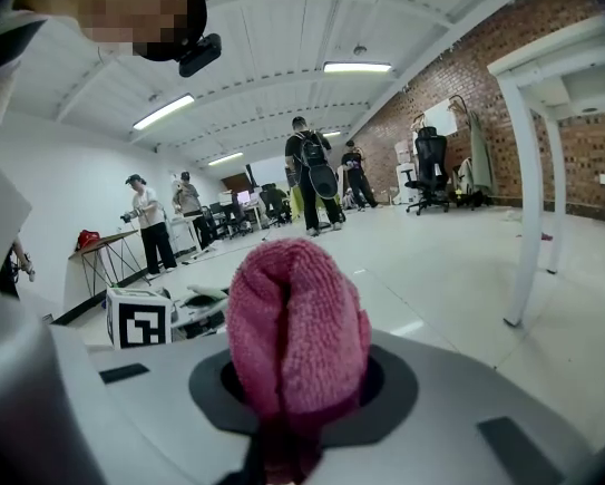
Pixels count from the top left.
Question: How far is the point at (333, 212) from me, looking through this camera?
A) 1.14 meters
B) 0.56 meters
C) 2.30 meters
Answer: C

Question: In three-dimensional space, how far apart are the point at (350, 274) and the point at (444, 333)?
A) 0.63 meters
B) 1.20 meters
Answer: A

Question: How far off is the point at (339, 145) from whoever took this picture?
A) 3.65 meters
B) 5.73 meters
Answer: B

